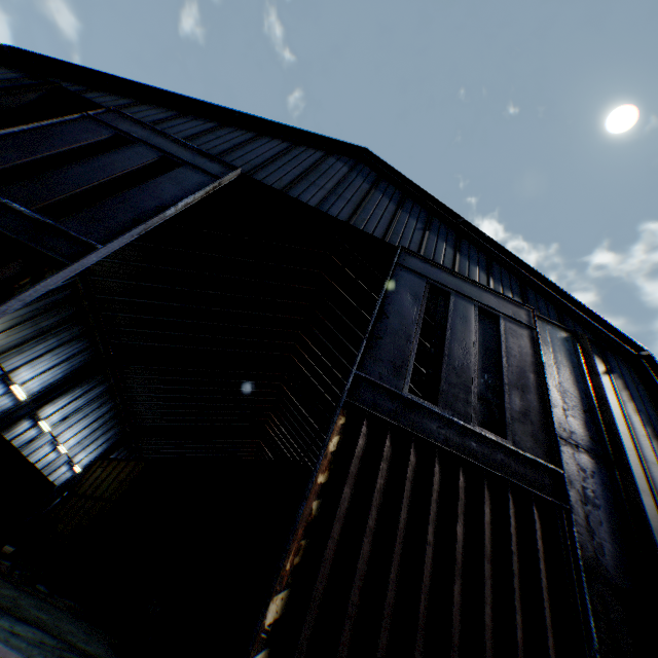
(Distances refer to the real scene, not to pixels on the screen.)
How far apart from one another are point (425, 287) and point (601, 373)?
5.73 meters

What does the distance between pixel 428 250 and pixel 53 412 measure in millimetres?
26186

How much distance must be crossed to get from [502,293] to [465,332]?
284cm

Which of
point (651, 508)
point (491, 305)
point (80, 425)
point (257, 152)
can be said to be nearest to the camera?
point (651, 508)

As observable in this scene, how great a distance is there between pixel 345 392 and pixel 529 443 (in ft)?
13.3

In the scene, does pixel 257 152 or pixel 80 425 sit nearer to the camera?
pixel 257 152

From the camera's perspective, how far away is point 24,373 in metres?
18.7

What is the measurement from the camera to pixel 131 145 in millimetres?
9586

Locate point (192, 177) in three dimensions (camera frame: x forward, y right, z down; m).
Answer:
(9.47, -3.92, -4.36)

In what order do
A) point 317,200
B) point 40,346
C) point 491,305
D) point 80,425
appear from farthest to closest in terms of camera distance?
point 80,425, point 40,346, point 317,200, point 491,305

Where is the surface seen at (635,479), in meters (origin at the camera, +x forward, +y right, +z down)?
(7.25, 6.76, 3.32)

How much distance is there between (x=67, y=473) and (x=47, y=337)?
16232 millimetres

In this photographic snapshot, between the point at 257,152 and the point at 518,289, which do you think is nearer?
the point at 518,289

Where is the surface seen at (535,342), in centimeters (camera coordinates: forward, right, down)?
(920, 576, 39)

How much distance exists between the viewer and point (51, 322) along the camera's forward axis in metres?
18.2

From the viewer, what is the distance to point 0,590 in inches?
250

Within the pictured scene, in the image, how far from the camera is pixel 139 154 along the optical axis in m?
9.40

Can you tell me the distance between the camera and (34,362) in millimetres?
18812

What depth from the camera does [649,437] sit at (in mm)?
8305

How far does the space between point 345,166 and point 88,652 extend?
15319mm

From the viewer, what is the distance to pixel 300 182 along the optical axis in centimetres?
1160

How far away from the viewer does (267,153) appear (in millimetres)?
12312

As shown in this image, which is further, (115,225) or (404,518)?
(115,225)
